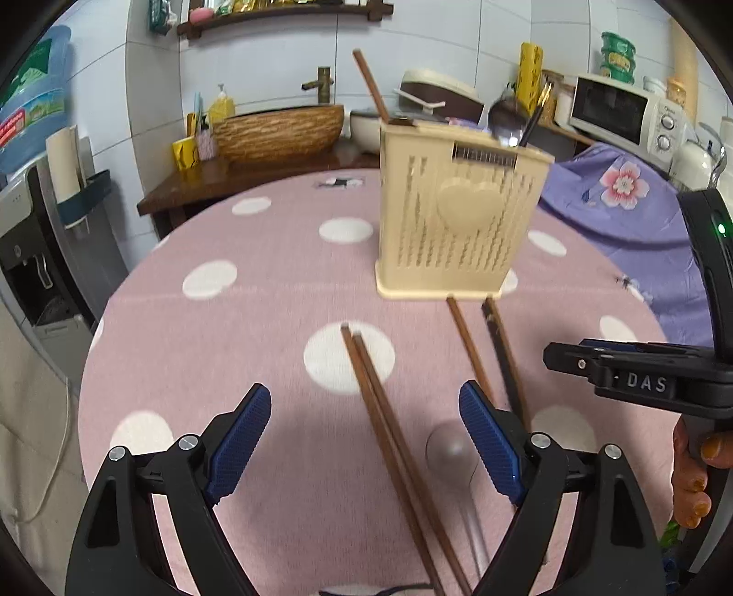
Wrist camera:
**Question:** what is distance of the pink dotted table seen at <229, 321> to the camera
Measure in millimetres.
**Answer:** Roughly 239 mm.

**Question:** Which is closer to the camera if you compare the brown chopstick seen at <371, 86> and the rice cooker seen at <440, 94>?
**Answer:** The brown chopstick is nearer the lens.

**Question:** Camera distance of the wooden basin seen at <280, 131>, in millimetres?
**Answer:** It's about 542 mm away.

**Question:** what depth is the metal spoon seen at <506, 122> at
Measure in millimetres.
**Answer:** It's about 192 mm away.

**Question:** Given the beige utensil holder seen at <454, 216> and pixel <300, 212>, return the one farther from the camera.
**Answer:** That's pixel <300, 212>.

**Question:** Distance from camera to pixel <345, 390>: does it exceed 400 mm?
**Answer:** No

